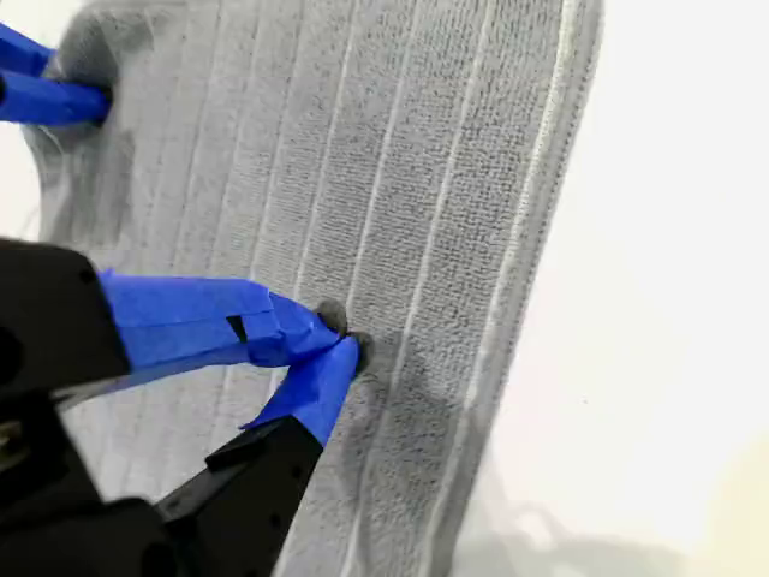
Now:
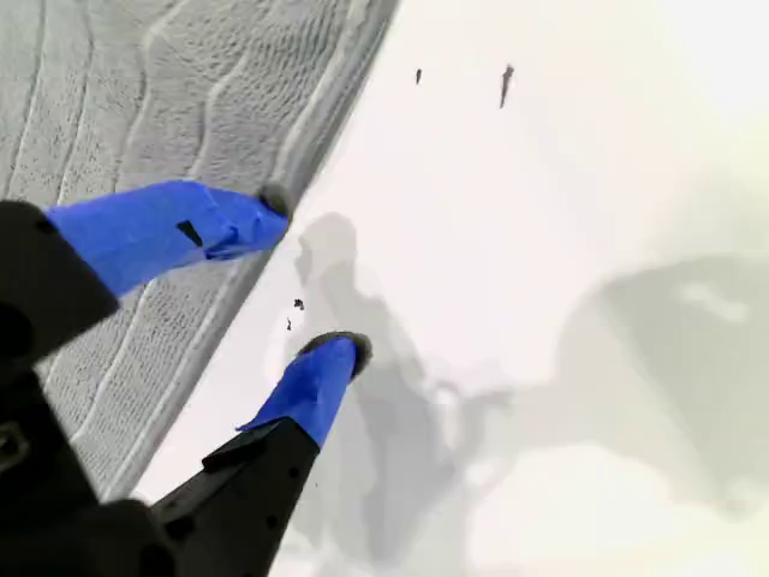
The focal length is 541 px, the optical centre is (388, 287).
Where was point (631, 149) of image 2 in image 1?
out of view
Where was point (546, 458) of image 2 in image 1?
out of view
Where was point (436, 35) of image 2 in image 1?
out of view
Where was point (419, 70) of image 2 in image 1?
out of view
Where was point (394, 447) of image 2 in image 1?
out of view
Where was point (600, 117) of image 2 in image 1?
out of view
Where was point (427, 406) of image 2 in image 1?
out of view
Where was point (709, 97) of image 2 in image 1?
out of view
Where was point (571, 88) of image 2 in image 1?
out of view
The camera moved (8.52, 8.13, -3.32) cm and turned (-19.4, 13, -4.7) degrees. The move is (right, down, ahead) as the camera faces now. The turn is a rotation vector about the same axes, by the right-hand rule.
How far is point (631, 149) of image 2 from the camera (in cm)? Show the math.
In image 1: out of view, so can't triangulate
Estimated depth ≈ 12.6 cm
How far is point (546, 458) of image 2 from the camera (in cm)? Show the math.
In image 1: out of view, so can't triangulate
Estimated depth ≈ 15.1 cm
